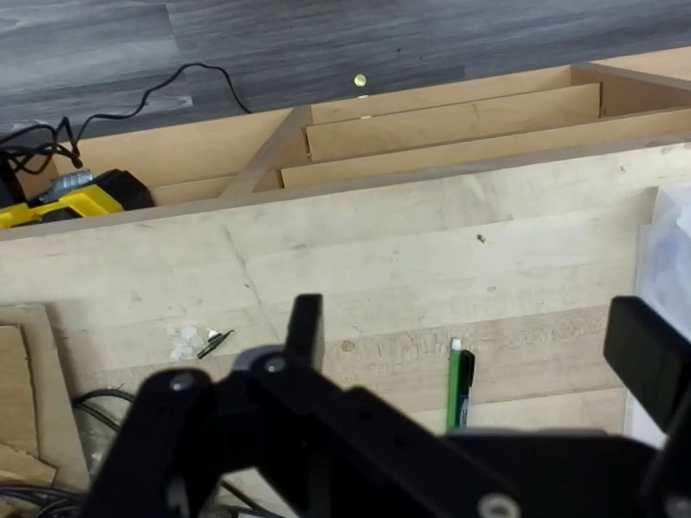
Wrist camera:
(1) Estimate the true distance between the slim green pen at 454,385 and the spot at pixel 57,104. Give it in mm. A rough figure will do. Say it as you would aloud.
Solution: One thousand two hundred eighty-four millimetres
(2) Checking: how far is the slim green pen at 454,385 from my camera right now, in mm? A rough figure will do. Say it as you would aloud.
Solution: Four hundred eighty-eight millimetres
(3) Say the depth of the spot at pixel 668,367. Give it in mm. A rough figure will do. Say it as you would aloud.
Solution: One hundred twenty-six millimetres
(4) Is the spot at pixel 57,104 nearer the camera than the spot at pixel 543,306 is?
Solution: No
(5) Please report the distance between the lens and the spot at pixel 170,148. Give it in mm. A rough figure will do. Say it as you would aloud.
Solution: One thousand two hundred thirty-eight millimetres
